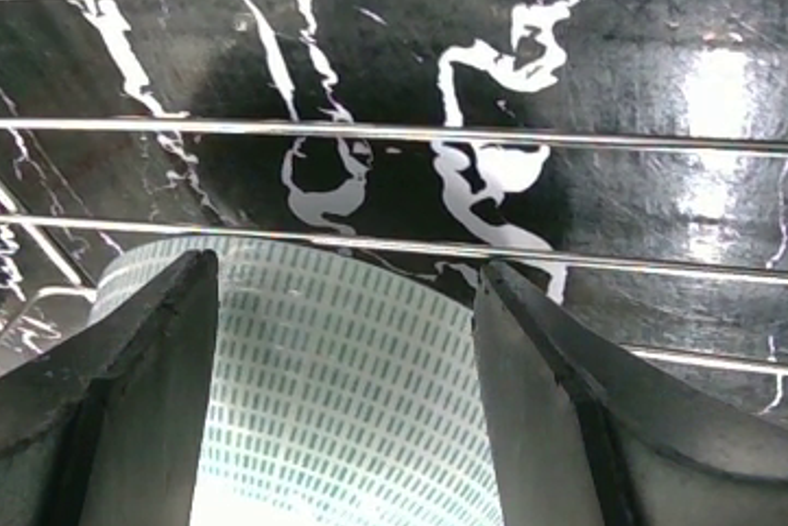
fingers to the patterned bowl @ [348, 507] how far
[cm] Leave out the unit.
4.7
